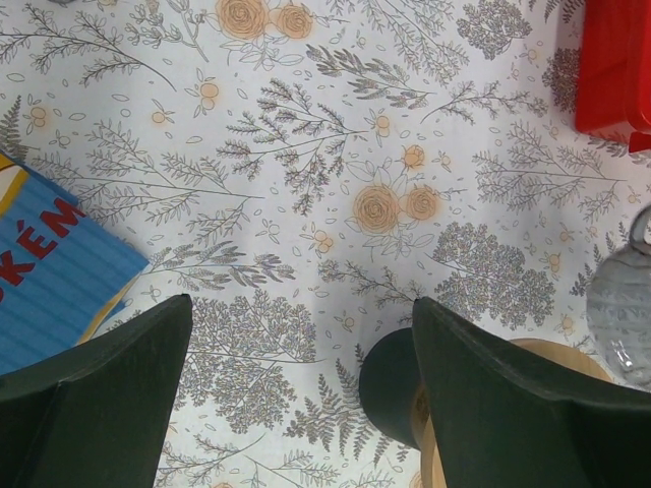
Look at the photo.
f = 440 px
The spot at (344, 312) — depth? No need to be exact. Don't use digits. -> Thirty-five centimetres.
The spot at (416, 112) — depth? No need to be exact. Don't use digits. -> Thirty-seven centimetres.
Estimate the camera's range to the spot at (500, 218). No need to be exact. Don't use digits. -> Thirty-nine centimetres.
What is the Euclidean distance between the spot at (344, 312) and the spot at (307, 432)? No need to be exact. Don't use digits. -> Ten centimetres.
